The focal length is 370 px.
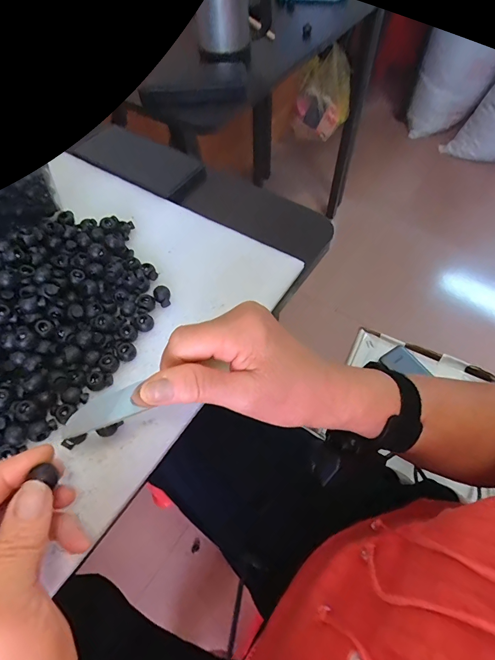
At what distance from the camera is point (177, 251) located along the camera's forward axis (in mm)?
372

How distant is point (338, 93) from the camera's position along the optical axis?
3.319 feet

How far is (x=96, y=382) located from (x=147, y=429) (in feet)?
0.179

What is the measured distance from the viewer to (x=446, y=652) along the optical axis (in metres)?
0.168

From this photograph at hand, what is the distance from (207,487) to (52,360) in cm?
23.1

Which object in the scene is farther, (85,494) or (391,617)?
(85,494)

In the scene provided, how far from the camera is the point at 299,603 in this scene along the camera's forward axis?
28.4 cm

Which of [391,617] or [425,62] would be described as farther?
[425,62]

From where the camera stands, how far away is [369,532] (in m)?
0.297

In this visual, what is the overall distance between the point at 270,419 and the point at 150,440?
9.8cm

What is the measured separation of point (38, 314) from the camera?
295 mm

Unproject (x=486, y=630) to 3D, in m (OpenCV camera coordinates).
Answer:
(0.106, 0.134, 0.165)

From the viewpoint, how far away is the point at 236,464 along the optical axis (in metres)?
0.424

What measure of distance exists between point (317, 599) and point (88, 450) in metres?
0.197

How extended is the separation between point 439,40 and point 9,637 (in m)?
1.719

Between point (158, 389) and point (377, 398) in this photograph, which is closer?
point (158, 389)

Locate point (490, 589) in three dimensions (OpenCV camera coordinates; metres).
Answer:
(0.116, 0.125, 0.178)

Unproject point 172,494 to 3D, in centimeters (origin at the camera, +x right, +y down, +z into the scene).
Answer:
(-8.9, 19.4, 43.5)

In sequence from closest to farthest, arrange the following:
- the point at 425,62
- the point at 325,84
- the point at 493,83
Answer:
the point at 325,84, the point at 493,83, the point at 425,62

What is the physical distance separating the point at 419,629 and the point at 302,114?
1191mm

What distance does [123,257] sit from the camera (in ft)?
1.147

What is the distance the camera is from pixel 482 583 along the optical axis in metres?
0.182

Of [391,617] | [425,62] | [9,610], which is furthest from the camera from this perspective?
[425,62]
